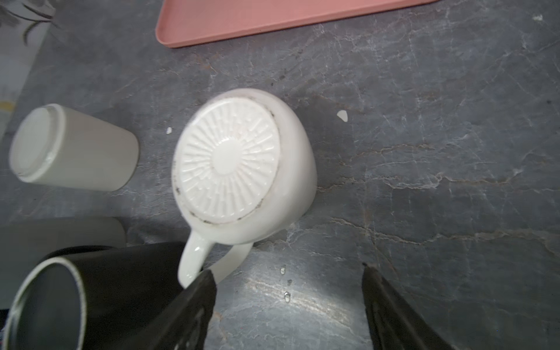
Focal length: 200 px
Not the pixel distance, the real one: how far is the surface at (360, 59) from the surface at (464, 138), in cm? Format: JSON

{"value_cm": 11.2}

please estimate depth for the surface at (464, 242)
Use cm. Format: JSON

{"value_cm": 14.3}

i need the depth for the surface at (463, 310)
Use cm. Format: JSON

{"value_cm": 13.5}

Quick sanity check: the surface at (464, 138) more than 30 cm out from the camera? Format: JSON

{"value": false}

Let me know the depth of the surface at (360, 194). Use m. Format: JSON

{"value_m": 0.171}

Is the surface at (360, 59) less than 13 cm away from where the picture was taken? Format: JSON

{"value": false}

